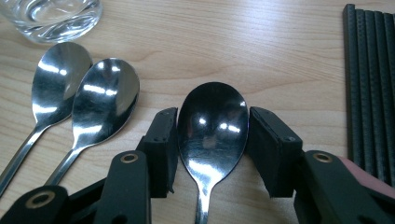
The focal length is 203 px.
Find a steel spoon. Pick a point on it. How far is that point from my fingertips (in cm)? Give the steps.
Where the fingertips would meet: at (212, 127), depth ≈ 11.2 cm
Steel spoon: at (212, 140), depth ≈ 9.0 cm
Ahead = object depth − fingertip depth = 9.0 − 11.2 = -2.2 cm
Right of the fingertips ≈ -0.2 cm
Down from the fingertips ≈ 0.4 cm
Total distance = √(ahead² + right² + down²) = √((-2.2)² + (-0.2)² + 0.4²) = 2.2 cm
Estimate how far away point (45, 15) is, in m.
0.153
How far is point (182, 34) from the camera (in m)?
0.153
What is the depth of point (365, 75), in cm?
12.7
